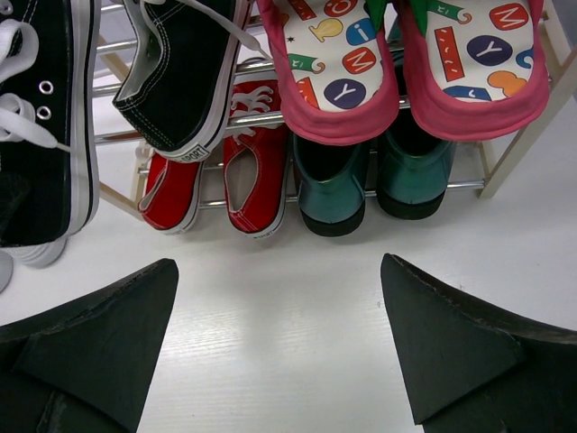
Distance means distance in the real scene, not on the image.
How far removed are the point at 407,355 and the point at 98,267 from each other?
0.484m

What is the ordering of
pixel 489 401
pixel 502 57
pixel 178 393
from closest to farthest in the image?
pixel 489 401 → pixel 502 57 → pixel 178 393

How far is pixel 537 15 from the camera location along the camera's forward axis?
220 mm

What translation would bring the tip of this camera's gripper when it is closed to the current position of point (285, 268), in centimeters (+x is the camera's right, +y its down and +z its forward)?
(-0.1, 4.1, 28.6)

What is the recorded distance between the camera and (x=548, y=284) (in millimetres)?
368

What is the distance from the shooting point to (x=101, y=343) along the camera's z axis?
0.296 ft

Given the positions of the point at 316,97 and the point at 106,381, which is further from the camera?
the point at 316,97

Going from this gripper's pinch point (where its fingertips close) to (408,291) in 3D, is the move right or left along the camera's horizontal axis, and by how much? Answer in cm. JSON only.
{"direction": "right", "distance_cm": 4.4}

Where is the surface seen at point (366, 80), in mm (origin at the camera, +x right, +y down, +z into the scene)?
(49, -89, 228)

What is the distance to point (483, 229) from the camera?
402mm

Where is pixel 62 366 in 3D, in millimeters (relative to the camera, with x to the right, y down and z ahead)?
(-49, 32, 76)

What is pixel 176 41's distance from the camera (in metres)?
0.248

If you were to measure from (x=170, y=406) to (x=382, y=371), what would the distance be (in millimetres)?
244

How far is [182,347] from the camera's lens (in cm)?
42.8

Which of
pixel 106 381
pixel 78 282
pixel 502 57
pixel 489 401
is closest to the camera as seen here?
pixel 489 401

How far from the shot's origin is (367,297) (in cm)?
40.4

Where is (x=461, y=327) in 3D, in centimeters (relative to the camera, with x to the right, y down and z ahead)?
(3.9, 2.5, 8.0)

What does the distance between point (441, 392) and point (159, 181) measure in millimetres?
380

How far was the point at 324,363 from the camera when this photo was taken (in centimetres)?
38.9

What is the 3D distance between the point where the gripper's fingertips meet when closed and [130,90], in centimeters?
15.7

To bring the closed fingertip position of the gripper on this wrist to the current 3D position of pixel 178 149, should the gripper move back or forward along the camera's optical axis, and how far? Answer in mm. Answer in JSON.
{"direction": "forward", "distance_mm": 107}

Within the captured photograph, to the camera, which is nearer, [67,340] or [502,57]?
[67,340]

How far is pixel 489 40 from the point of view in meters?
0.220

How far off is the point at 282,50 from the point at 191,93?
7.2cm

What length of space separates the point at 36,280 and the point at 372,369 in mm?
476

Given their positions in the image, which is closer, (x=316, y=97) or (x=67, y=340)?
(x=67, y=340)

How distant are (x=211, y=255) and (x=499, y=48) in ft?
1.213
